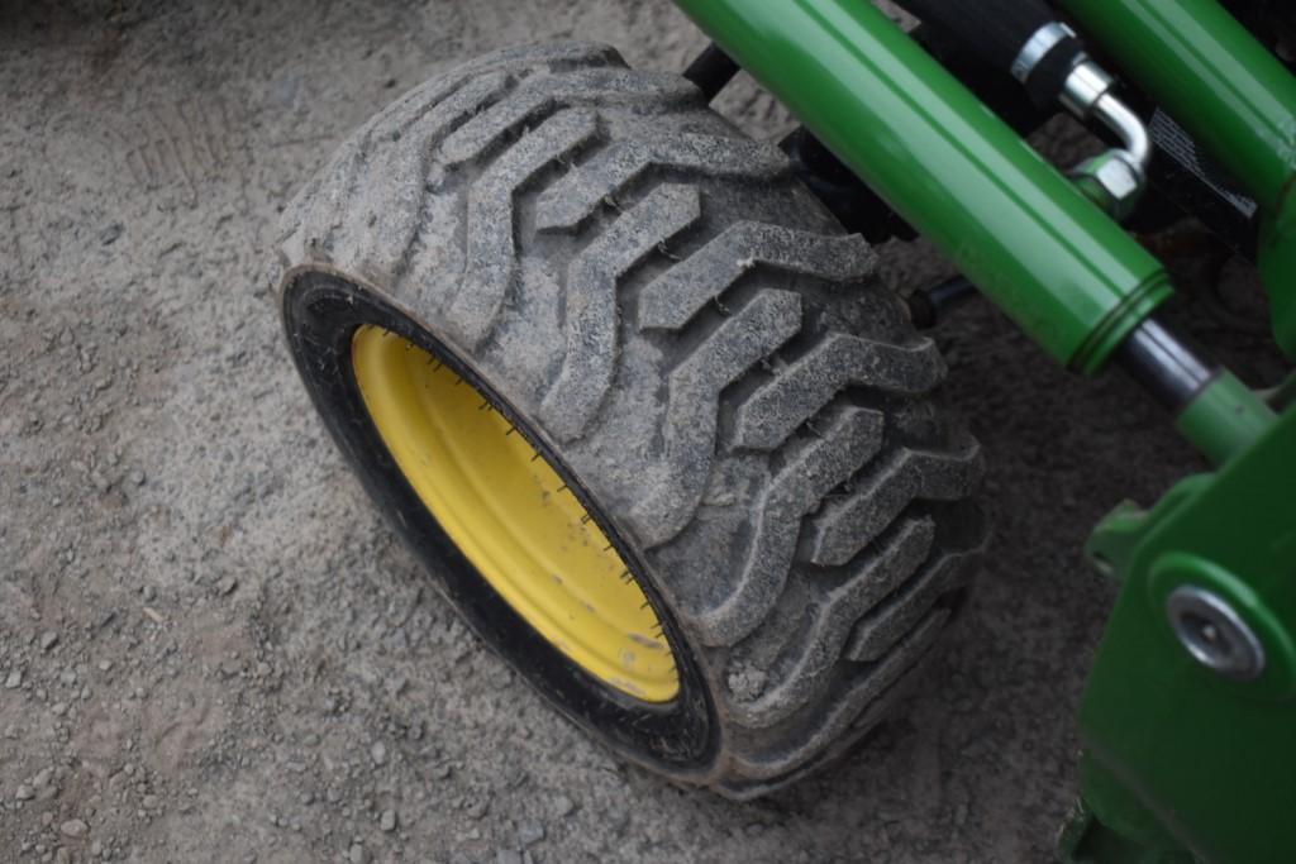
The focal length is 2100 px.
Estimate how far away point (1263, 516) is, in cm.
97.1
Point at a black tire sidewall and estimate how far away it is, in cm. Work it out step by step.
Pixel: (438, 554)
Edge pixels: (286, 278), (687, 772)
Apparent span = √((687 − 286)² + (772 − 278)²) = 636 px
Real span ≈ 44.0 cm
Depth = focal length × real span / apparent span = 2100 × 44.0 / 636 = 145.3 cm
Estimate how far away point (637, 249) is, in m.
1.226
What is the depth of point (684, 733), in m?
1.375
